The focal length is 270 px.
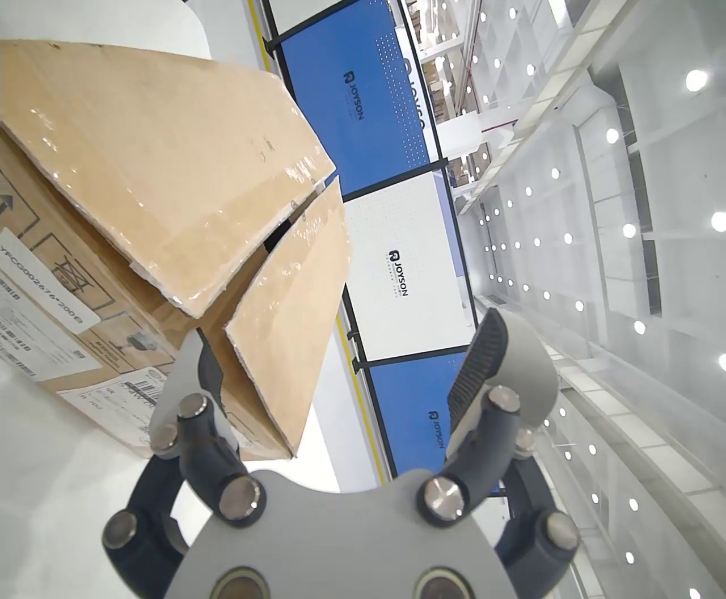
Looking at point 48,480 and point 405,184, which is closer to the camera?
point 48,480

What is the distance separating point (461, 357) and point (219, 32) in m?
2.807

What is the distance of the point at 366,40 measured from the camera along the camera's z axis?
2031 mm

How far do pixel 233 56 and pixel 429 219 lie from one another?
1724 mm

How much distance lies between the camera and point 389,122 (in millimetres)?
2099

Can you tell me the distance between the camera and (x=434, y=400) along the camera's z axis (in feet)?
7.756

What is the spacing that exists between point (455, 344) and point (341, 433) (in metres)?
1.126

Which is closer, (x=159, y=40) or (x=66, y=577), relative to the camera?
(x=66, y=577)

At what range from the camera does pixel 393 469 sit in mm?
2553

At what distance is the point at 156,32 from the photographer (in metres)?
0.380

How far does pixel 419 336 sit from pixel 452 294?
0.445m

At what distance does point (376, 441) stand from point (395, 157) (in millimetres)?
2488

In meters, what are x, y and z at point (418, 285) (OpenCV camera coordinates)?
(0.566, -0.120, 2.268)

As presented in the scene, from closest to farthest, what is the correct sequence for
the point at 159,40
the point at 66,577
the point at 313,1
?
the point at 66,577, the point at 159,40, the point at 313,1

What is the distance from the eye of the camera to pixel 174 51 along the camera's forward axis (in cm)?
41.0

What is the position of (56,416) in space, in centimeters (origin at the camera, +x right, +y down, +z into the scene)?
(-22.7, 8.8, 20.8)

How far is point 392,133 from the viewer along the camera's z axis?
2.111 metres

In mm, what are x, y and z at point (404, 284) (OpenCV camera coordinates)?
(459, -130, 2299)

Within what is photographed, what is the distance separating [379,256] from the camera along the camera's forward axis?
2.318 meters

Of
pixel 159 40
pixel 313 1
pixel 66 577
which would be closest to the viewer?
pixel 66 577

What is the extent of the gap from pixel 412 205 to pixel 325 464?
203.6 cm

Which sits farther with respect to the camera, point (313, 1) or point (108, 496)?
point (313, 1)

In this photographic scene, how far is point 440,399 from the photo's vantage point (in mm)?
2348
